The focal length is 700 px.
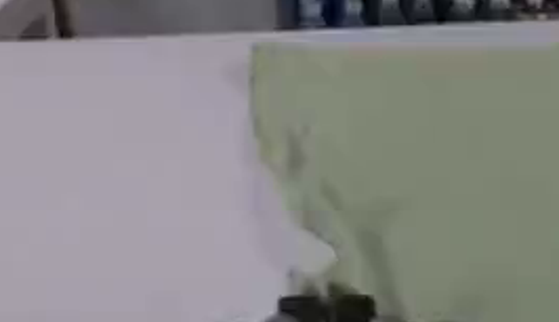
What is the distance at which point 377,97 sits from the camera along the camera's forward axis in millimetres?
485

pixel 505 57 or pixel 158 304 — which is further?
pixel 505 57

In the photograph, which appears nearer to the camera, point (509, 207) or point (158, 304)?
point (158, 304)

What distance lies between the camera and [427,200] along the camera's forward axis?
37.3cm

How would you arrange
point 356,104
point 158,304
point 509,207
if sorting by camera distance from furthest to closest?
1. point 356,104
2. point 509,207
3. point 158,304

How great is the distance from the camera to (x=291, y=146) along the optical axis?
42.6 centimetres

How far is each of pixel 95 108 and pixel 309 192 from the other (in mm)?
192

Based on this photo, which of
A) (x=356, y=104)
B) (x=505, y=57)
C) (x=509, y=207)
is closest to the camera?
(x=509, y=207)

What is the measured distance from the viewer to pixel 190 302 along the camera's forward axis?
314 mm

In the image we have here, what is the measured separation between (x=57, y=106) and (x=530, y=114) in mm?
328

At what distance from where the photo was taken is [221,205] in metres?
0.380

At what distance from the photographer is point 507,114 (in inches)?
18.10

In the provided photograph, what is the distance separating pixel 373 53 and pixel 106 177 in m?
0.245

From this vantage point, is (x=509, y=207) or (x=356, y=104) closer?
(x=509, y=207)

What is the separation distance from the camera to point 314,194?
0.377 metres

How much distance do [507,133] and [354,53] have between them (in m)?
0.156

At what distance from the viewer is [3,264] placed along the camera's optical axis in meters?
0.341

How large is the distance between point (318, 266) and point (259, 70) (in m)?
0.232

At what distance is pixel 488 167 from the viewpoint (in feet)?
1.317

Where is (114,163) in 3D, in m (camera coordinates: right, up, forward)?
(-0.100, -0.001, 0.423)

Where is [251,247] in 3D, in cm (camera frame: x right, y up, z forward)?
(-1.4, -4.2, 34.6)

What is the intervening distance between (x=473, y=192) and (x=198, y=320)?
0.169m

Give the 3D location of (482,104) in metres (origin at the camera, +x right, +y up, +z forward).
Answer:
(0.139, 0.039, 0.473)
